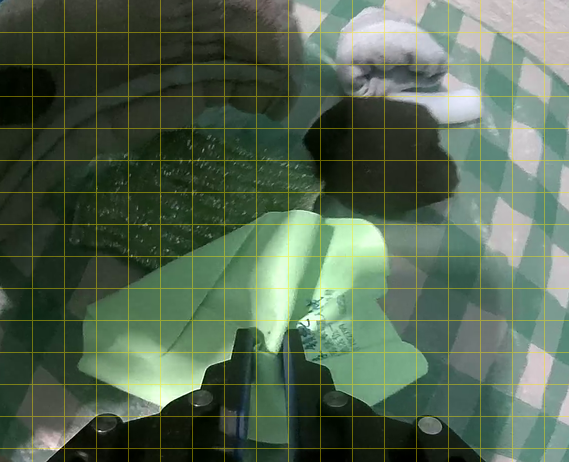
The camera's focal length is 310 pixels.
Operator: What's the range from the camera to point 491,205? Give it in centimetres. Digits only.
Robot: 13.6
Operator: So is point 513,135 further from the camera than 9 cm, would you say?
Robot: Yes
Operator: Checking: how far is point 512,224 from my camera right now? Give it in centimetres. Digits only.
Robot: 13.5
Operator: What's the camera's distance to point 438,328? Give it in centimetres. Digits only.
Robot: 11.9
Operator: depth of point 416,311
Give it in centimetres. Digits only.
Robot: 12.0
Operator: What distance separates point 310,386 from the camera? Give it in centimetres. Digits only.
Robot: 7.8
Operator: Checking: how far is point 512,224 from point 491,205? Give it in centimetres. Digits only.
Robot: 1.8
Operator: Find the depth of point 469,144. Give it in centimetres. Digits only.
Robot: 14.2
